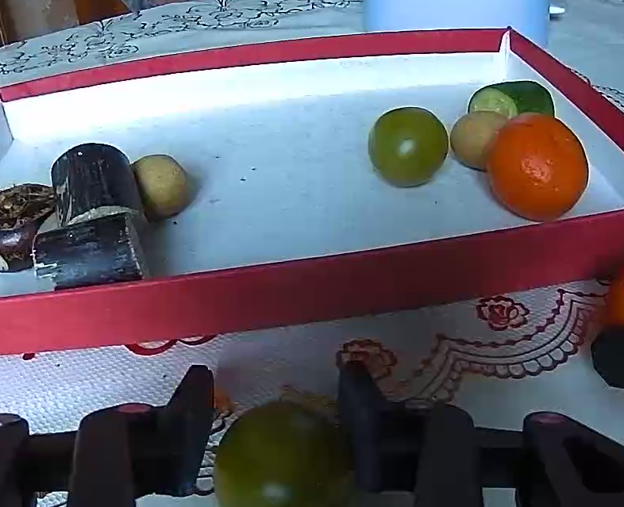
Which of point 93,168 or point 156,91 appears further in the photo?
point 156,91

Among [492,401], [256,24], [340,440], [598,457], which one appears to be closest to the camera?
[598,457]

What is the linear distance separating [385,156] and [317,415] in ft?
0.45

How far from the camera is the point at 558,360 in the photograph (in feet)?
0.58

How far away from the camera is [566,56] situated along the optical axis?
39.7 cm

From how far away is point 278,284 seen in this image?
0.587 ft

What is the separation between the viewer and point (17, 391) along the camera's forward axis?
177 mm

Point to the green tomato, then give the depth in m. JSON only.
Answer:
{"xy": [283, 468], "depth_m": 0.122}

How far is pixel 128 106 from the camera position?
1.068ft

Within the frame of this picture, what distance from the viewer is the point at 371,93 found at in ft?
1.09

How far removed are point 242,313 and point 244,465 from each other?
0.225 ft

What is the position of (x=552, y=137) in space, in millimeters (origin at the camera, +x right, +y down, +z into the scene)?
(94, -44, 216)

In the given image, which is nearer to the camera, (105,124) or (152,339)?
(152,339)

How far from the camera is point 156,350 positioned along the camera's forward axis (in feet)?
0.62

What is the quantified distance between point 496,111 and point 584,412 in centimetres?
15.4

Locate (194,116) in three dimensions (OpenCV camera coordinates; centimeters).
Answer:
(-6.6, -7.8, 32.7)

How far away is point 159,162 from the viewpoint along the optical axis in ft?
0.79

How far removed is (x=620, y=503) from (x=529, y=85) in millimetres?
242
